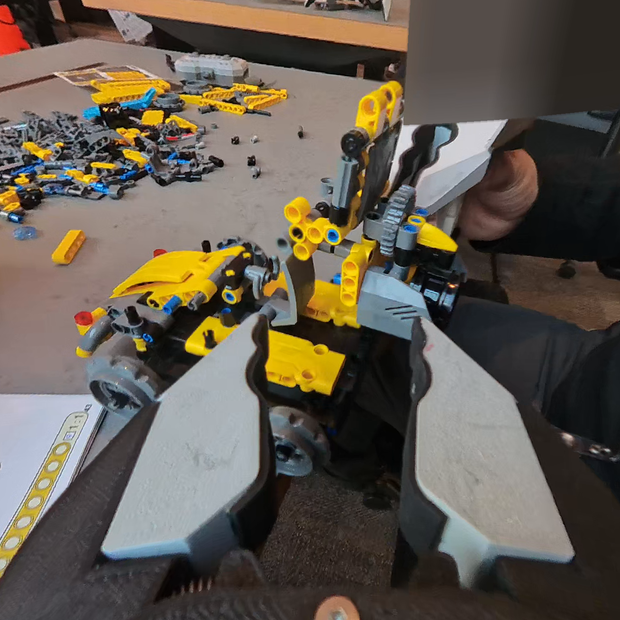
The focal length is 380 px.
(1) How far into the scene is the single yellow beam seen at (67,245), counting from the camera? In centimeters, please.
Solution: about 30.1 cm
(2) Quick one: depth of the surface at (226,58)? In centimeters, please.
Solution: about 65.5 cm
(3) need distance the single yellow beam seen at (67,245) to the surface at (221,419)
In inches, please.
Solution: about 10.8 in
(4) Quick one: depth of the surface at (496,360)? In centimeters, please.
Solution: about 33.6 cm
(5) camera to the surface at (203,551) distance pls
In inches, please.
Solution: about 2.4 in
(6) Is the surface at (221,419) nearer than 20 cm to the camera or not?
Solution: yes
